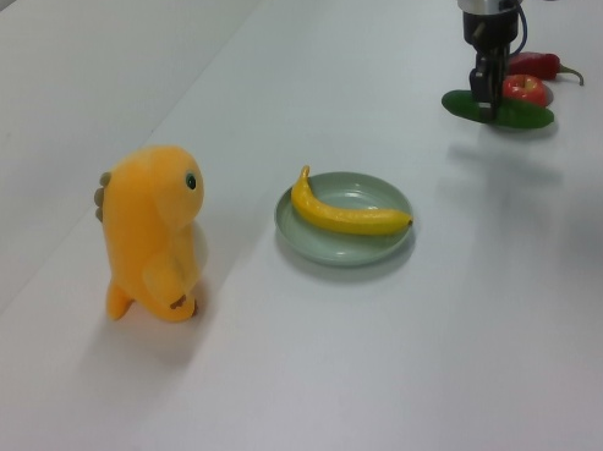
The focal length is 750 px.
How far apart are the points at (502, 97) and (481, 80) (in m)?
0.121
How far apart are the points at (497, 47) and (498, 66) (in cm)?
4.0
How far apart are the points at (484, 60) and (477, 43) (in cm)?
2.8
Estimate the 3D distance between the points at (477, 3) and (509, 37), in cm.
7.5
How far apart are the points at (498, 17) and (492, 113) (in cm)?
15.7
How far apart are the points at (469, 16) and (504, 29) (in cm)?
5.3
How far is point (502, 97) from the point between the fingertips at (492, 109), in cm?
2.6
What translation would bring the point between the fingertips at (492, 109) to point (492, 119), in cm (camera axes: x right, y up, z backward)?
-0.7, -1.6, 2.3
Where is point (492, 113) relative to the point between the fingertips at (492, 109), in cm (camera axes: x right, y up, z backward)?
-0.9, -0.7, 3.0
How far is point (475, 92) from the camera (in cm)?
108.5
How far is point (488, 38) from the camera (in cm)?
105.0
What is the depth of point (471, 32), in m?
1.061
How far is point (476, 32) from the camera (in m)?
1.054
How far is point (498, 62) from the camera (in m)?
1.083
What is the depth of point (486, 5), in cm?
101.5
